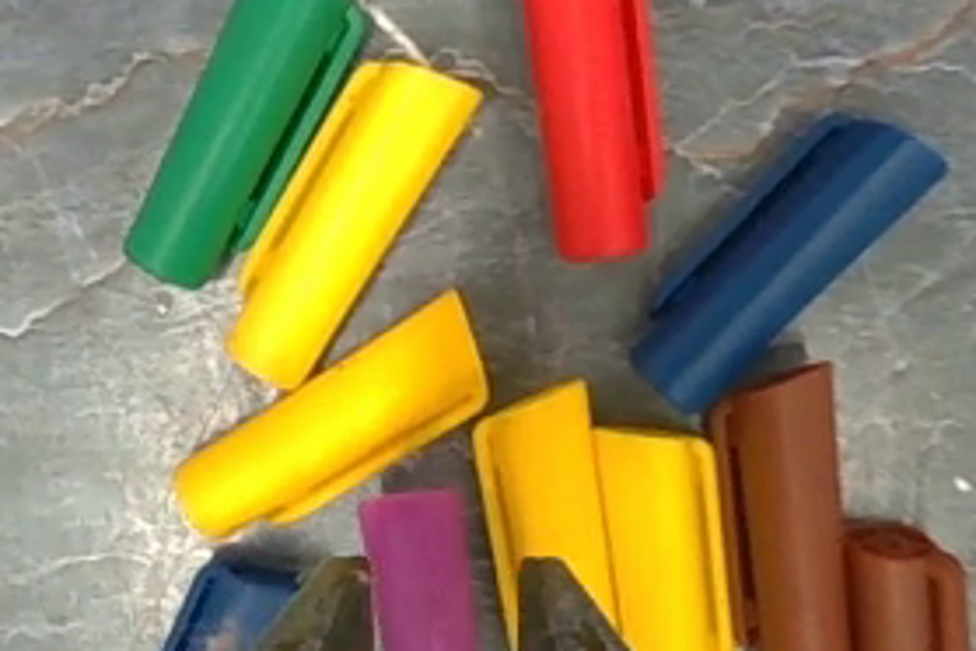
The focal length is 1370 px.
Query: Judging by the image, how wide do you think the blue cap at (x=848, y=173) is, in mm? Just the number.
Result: 14
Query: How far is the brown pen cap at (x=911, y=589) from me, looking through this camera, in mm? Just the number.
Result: 163
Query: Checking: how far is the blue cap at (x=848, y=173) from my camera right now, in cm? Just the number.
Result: 15.6
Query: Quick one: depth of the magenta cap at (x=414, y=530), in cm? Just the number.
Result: 16.3
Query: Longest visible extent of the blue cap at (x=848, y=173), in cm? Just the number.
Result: 4.0
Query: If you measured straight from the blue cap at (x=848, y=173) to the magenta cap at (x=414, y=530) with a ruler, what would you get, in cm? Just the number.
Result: 6.5
